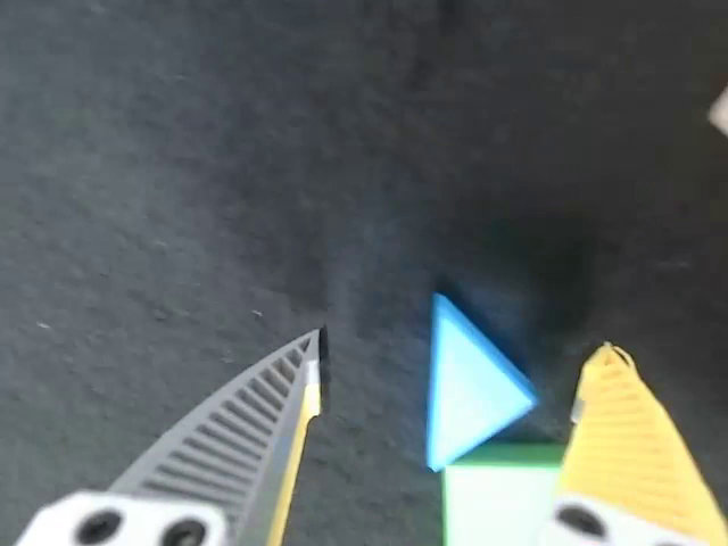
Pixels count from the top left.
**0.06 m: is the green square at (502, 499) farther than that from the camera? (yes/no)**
yes

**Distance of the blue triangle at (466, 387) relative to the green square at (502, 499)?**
0.034 m

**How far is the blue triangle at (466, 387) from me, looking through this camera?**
0.122 m

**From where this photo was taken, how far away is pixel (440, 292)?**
0.120 m

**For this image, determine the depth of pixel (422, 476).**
0.140 m

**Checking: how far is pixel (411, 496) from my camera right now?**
0.143 m

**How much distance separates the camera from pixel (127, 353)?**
0.127 m

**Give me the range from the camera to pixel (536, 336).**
0.122 m

